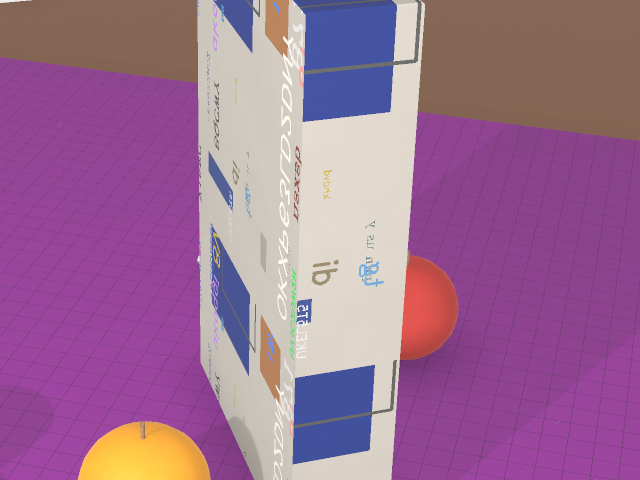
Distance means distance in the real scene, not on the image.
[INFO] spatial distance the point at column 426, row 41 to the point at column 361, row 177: 284.2 cm
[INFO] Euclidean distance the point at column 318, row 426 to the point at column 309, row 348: 5.0 cm
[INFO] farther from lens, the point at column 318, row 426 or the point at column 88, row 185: The point at column 88, row 185
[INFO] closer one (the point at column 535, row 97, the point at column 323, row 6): The point at column 323, row 6
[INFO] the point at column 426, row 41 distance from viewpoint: 350.7 cm
